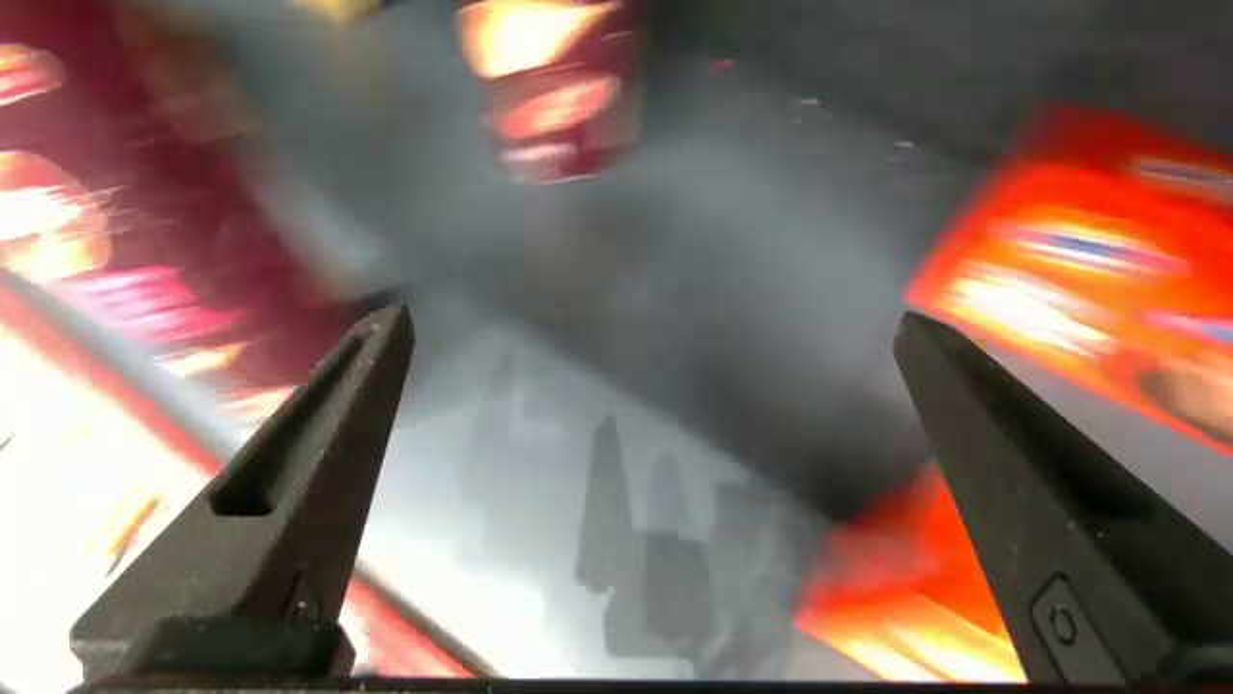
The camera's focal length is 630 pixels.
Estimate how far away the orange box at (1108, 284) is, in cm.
27.7
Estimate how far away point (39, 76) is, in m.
0.151
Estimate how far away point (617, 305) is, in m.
0.330
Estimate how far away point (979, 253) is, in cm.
30.1
